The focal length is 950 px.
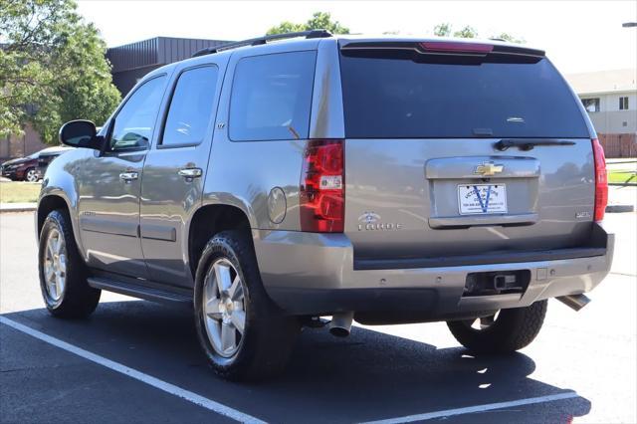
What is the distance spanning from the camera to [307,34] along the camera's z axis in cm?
583

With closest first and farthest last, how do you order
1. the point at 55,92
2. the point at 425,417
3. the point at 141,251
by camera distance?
the point at 425,417 → the point at 141,251 → the point at 55,92

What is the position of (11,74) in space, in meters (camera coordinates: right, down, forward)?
(-10.79, -4.85, 33.28)

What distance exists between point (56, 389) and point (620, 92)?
7476 centimetres

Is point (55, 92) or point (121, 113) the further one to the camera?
point (55, 92)

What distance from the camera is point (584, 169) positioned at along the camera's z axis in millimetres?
5805

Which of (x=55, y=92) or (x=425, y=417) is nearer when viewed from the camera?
(x=425, y=417)

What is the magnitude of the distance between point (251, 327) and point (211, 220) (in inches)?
37.8

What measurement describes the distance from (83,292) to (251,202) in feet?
9.51

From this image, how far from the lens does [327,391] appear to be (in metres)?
5.70

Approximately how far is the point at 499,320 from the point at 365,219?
1.92 m

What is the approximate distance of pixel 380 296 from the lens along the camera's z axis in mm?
5117

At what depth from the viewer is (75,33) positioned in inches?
1437

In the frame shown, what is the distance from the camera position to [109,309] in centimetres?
876

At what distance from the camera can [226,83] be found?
242 inches

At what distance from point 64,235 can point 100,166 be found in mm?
785

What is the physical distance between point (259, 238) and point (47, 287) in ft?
11.3

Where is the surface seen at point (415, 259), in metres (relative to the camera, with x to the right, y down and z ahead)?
(0.53, 0.26, 5.21)

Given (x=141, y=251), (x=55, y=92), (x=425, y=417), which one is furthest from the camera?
(x=55, y=92)

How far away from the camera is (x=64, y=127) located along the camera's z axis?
24.8 ft

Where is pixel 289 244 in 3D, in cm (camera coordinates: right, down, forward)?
(-16, 18, 520)

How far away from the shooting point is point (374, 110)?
5.28 meters
